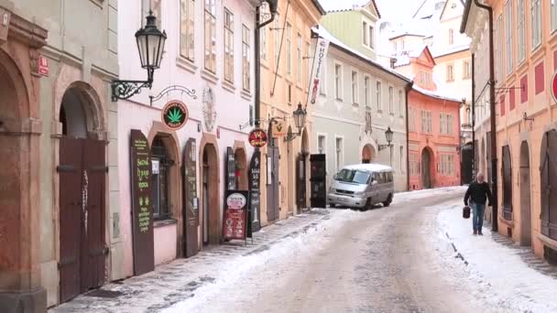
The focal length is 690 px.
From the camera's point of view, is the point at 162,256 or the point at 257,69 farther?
the point at 257,69

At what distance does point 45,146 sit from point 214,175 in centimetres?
756

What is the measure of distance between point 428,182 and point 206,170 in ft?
114

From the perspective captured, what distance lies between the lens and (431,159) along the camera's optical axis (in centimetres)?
4791

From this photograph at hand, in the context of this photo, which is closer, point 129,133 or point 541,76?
point 129,133

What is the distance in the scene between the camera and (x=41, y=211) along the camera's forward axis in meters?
7.88

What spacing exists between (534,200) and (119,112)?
8025 mm

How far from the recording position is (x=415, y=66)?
46.8 meters

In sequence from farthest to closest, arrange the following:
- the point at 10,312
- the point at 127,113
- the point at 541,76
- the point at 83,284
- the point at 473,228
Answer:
1. the point at 473,228
2. the point at 541,76
3. the point at 127,113
4. the point at 83,284
5. the point at 10,312

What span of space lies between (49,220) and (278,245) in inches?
303

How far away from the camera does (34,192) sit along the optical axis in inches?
299

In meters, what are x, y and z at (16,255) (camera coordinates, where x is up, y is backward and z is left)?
(-1.06, -7.37, 2.80)

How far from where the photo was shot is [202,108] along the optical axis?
561 inches

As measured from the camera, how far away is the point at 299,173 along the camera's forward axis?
25.2 m

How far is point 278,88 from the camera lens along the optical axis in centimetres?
2186

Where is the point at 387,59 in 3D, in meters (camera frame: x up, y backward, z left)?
(7.82, -55.72, -8.86)

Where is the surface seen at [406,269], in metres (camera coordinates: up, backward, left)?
(-1.99, -12.10, -2.25)

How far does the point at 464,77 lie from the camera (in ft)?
212

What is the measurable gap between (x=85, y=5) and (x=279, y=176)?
1365 cm

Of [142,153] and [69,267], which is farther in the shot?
[142,153]

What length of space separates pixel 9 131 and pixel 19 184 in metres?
0.58

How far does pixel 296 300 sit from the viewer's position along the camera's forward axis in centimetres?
912

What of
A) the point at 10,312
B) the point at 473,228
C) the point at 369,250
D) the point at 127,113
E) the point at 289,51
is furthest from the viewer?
the point at 289,51
